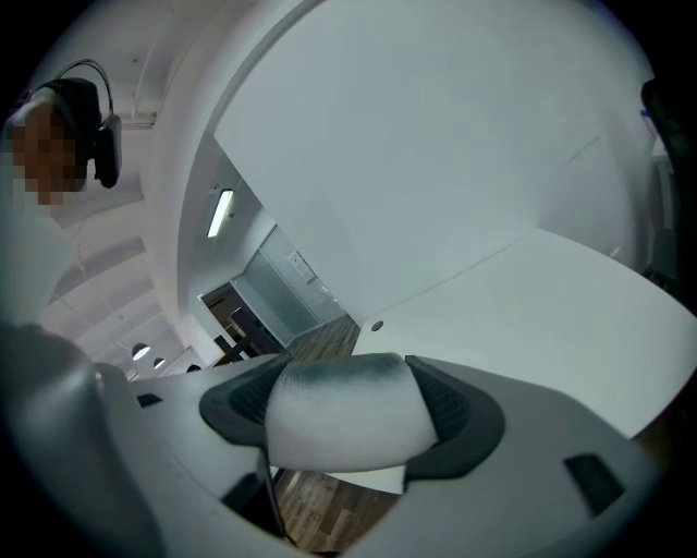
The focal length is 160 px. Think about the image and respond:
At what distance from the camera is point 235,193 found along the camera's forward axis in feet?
7.854

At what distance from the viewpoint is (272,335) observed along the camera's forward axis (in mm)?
4173

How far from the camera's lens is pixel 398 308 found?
651 mm

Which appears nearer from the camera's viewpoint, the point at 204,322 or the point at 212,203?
the point at 212,203

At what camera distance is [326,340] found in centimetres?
303.5

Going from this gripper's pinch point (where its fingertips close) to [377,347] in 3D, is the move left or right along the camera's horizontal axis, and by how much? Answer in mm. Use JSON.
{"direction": "right", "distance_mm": 111}

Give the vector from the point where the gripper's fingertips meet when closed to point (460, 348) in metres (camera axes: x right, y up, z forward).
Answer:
(0.260, -0.106, 0.201)

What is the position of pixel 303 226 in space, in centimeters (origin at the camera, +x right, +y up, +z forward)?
(-18.8, 22.1, 68.0)

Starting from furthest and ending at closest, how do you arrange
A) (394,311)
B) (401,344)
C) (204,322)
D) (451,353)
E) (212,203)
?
1. (204,322)
2. (212,203)
3. (394,311)
4. (401,344)
5. (451,353)

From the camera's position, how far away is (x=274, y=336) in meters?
4.176

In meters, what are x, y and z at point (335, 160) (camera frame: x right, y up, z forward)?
(-0.039, 0.421, 0.520)

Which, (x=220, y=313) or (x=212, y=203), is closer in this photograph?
(x=212, y=203)

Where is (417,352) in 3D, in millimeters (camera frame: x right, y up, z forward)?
(186, -198, 389)

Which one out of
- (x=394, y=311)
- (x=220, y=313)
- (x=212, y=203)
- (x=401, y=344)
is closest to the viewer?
(x=401, y=344)

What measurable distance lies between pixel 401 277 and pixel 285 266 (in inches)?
130.12

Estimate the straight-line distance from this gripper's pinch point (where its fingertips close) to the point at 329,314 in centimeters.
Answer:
378.8

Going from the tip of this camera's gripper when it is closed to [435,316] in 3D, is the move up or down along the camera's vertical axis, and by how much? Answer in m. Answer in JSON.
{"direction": "down", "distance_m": 0.067}

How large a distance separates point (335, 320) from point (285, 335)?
1830 millimetres

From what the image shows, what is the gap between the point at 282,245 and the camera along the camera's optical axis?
3319mm

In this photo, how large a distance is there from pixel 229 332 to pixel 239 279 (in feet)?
4.675

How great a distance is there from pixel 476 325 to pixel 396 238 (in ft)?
1.247

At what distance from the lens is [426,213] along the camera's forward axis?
501 mm

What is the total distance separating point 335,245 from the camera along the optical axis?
2.197 ft

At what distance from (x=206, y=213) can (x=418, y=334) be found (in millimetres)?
3974

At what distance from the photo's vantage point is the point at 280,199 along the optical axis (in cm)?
66.1

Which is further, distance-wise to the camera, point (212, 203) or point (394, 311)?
point (212, 203)

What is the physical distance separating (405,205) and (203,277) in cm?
440.5
